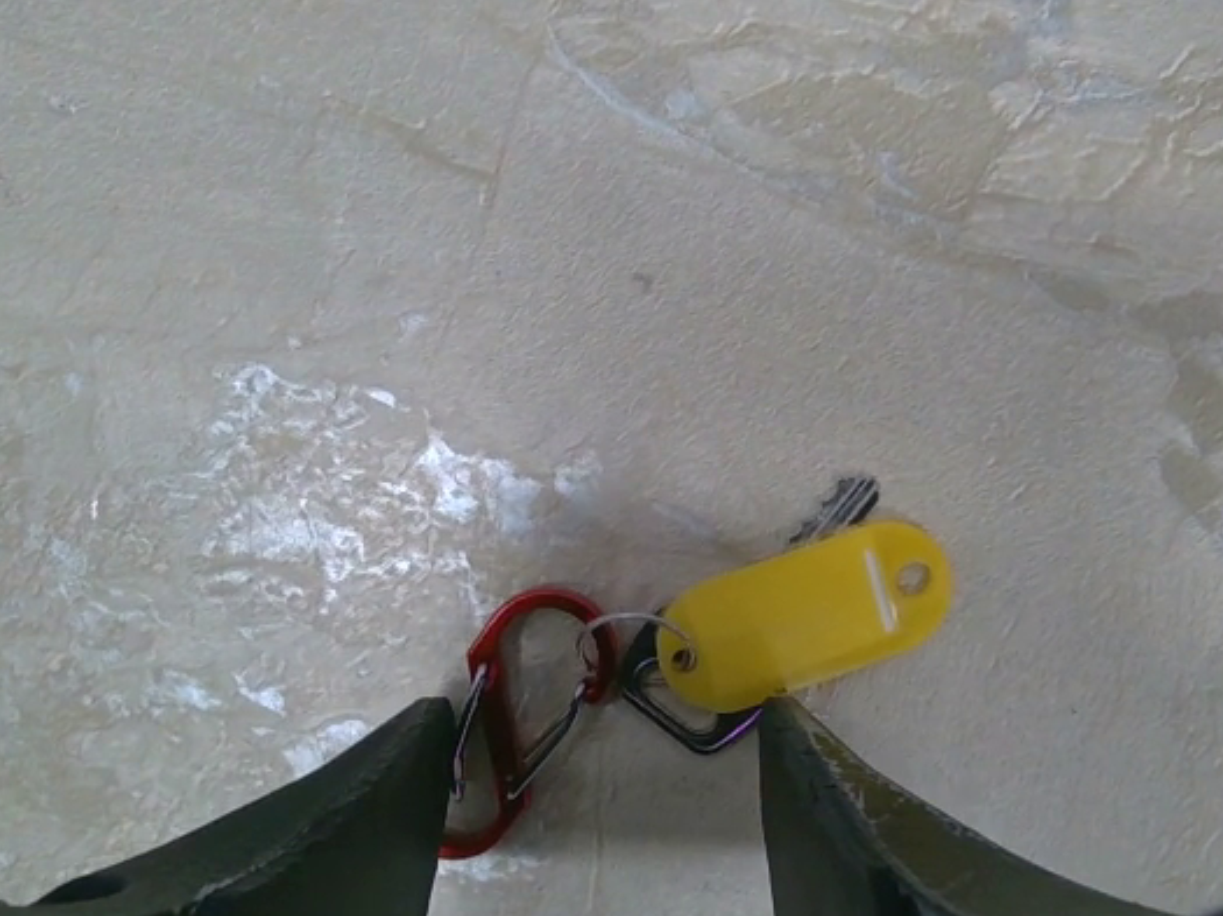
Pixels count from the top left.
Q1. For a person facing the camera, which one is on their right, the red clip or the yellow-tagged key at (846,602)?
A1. the red clip

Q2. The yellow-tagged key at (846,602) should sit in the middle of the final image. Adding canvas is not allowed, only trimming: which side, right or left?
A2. left

